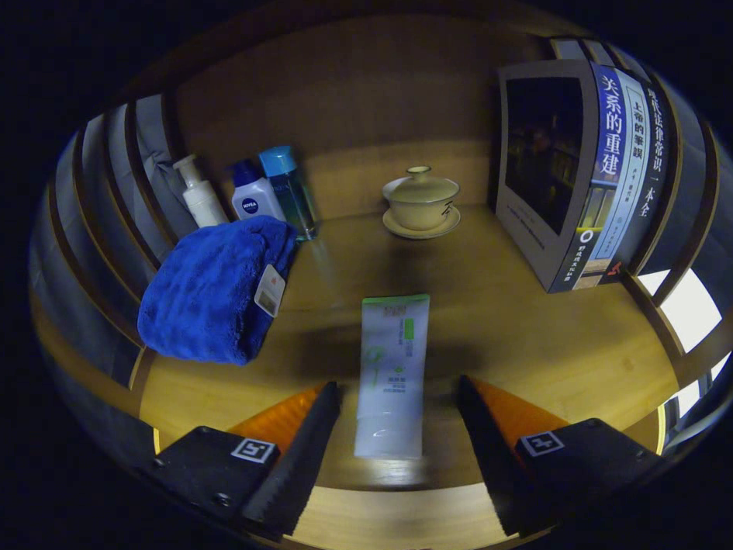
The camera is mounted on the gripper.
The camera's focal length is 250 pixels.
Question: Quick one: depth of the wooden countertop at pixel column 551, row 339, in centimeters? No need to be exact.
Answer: 14 cm

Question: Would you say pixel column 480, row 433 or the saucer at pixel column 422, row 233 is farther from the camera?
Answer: the saucer at pixel column 422, row 233

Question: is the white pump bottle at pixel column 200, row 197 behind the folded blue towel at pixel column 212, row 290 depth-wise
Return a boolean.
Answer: true

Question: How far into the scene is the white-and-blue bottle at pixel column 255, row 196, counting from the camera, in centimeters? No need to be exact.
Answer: 28 cm

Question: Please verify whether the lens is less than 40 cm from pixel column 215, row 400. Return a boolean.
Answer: true

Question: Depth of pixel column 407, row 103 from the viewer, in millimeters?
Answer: 229 mm

